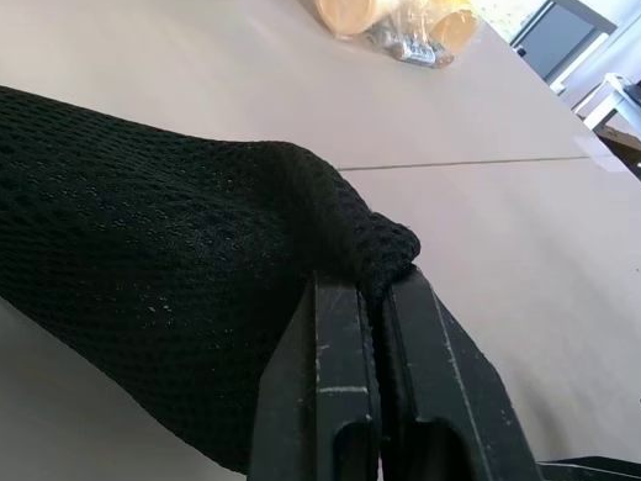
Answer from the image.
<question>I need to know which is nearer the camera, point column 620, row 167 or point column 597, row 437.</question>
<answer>point column 597, row 437</answer>
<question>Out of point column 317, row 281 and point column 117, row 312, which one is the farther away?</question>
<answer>point column 117, row 312</answer>
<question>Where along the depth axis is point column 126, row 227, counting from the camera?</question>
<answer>4.2 inches</answer>
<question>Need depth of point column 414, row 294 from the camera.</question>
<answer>2.9 inches</answer>
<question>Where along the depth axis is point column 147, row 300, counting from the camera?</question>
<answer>4.1 inches</answer>
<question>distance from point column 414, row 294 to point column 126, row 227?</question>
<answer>2.6 inches</answer>
